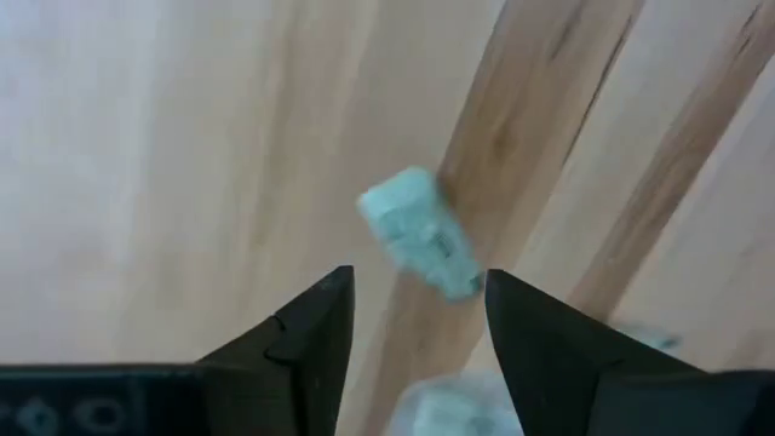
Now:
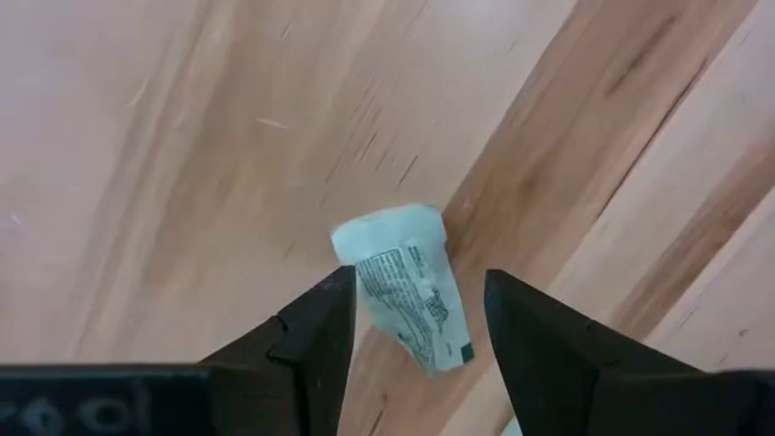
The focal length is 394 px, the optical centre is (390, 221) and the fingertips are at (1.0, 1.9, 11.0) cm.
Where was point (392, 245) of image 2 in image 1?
[401, 202]
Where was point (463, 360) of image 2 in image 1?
[472, 290]
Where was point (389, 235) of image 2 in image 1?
[398, 196]
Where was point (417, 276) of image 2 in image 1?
[420, 221]
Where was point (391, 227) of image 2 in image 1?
[399, 190]
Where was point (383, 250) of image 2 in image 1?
[395, 206]
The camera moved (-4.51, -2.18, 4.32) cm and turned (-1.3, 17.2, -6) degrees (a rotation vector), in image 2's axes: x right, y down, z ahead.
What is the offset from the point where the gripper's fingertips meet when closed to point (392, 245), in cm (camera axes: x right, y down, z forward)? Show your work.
Same point in image 1: (401, 202)
Lens distortion: small
Corrected for the turn = (401, 202) rotated by (1.3, -17.2, 6) degrees = (283, 187)
Parallax in x = 283 - 392 = -109 px
Pixels from centre = 283 - 390 = -107 px
Depth = (focal length × move right - pixels from centre × move ahead) / parallax = (394 × (-4.51) - (-107) × 4.32) / (-109) = (-1776.94 - (-462.24)) / (-109) = -1314.7 / (-109) = 12.1 cm
Right of the camera = (x - centre x) × depth / focal length = (392 - 390) × 12.1 / 394 = 0.1 cm
Down from the camera = (y - centre y) × depth / focal length = (245 - 221) × 12.1 / 394 = 0.7 cm
From the fingertips = (right, down, depth) - fingertips = (0.1, 0.7, 12.1) - (1.0, 1.9, 11.0) = (-0.9, -1.2, 1.1) cm
Between the fingers? maybe
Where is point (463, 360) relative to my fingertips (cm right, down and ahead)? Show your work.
Same point in image 1: (472, 290)
Lens distortion: small
Corrected for the turn = (472, 290) rotated by (1.3, -17.2, 6) degrees = (346, 282)
Parallax in x = 346 - 463 = -117 px
Pixels from centre = 346 - 390 = -44 px
Depth = (focal length × move right - pixels from centre × move ahead) / parallax = (394 × (-4.51) - (-44) × 4.32) / (-117) = (-1776.94 - (-190.08)) / (-117) = -1586.86 / (-117) = 13.6 cm
Right of the camera = (x - centre x) × depth / focal length = (463 - 390) × 13.6 / 394 = 2.5 cm
Down from the camera = (y - centre y) × depth / focal length = (360 - 221) × 13.6 / 394 = 4.8 cm
From the fingertips = (right, down, depth) - fingertips = (2.5, 4.8, 13.6) - (1.0, 1.9, 11.0) = (1.5, 2.9, 2.6) cm
Between the fingers? no
